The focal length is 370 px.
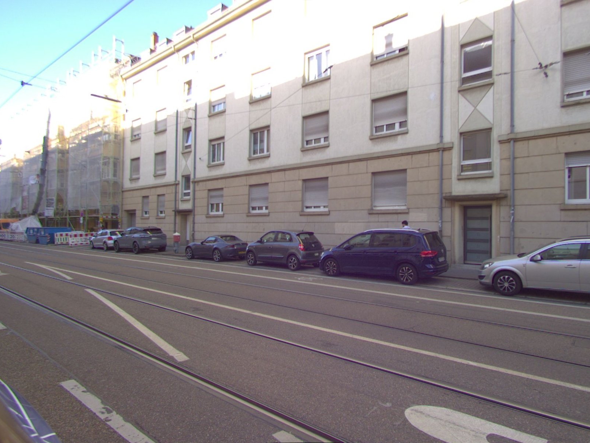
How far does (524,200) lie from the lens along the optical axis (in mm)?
12236

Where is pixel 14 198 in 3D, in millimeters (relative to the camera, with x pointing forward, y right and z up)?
(51193, -37769, 2957)

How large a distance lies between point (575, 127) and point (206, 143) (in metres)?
20.2

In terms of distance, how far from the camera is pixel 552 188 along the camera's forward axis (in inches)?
461

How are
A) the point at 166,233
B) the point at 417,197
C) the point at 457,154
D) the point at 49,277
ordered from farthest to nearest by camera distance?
the point at 166,233 → the point at 417,197 → the point at 457,154 → the point at 49,277

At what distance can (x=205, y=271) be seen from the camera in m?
13.3

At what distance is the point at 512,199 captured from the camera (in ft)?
41.0

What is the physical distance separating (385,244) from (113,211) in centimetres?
2782

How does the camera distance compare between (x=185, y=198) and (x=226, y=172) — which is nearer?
(x=226, y=172)

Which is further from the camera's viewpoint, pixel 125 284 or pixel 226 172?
pixel 226 172

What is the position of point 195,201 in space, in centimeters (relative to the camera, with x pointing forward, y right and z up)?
(2551, -681, 136)

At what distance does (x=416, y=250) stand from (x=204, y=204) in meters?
17.1

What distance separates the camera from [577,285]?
8186mm

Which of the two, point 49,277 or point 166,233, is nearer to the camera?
point 49,277

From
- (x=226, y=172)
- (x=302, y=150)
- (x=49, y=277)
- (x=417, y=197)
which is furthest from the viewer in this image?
(x=226, y=172)

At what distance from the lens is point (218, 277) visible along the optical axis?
38.1 feet

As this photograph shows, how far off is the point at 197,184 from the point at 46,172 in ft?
85.6

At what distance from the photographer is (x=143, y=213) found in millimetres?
30819

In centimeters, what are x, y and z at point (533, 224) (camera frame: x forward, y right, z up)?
(1206, 801, -11)

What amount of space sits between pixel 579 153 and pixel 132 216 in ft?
105

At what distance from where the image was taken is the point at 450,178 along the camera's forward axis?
13918 millimetres

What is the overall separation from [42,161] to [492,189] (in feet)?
146

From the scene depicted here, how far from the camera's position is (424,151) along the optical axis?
14613mm
